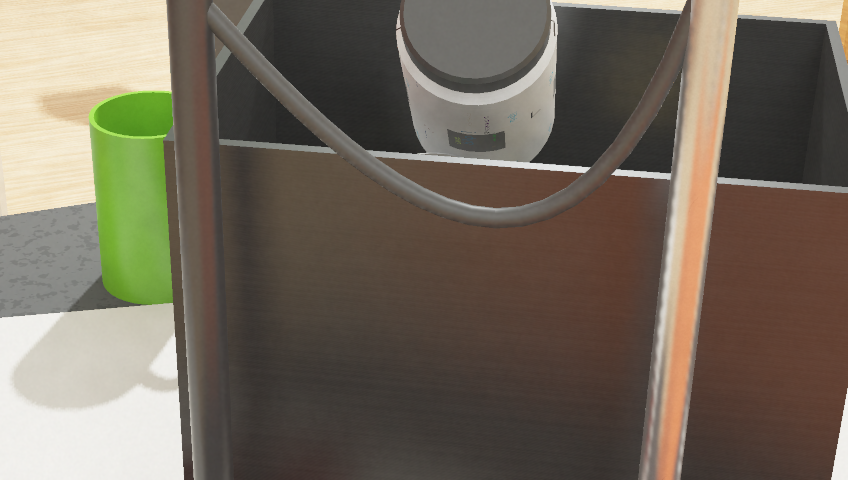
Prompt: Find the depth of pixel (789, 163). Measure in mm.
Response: 862 mm.

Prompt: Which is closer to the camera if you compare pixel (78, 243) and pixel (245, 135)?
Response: Pixel (245, 135).

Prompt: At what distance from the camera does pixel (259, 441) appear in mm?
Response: 753 mm.

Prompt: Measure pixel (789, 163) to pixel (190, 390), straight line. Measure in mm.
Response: 358 mm.

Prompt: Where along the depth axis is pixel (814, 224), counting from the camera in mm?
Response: 663 mm.

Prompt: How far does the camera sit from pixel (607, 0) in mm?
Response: 3867 mm.

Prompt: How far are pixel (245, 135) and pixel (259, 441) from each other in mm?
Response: 161 mm.

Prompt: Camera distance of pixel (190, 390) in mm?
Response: 692 mm.

